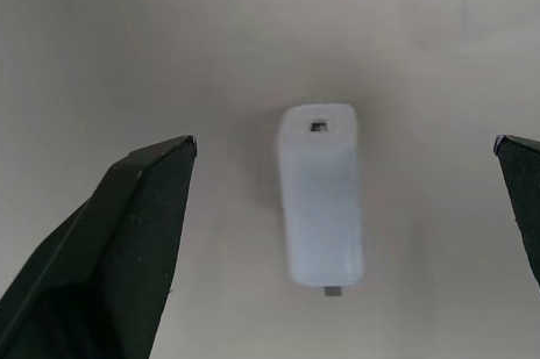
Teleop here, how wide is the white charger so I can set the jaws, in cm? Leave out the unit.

2.3

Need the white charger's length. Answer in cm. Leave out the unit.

5.6

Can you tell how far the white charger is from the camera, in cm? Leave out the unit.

13.2

